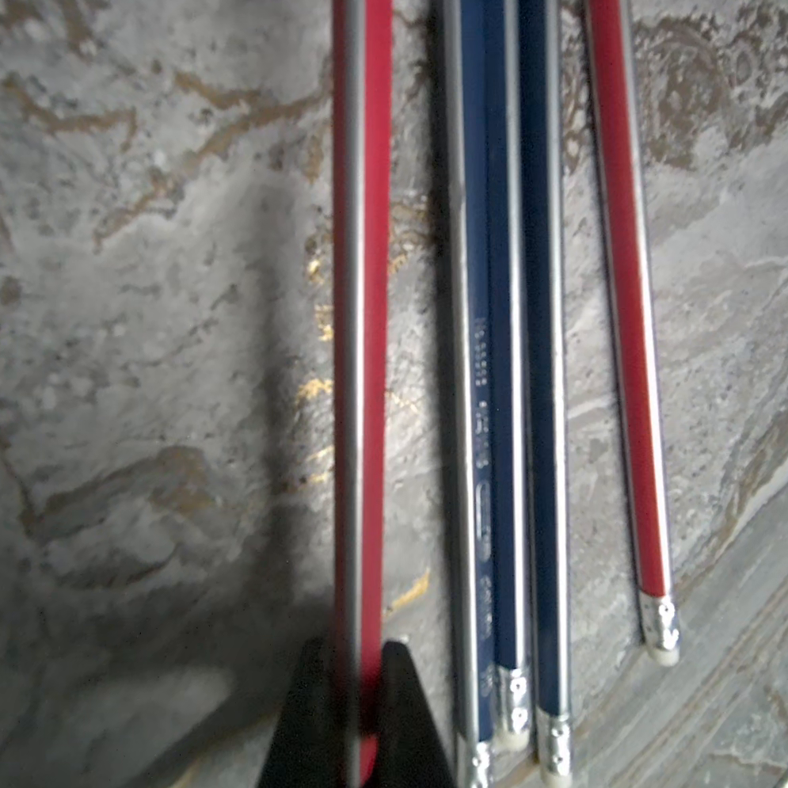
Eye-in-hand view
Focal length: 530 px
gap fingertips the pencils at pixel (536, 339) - 66 millimeters
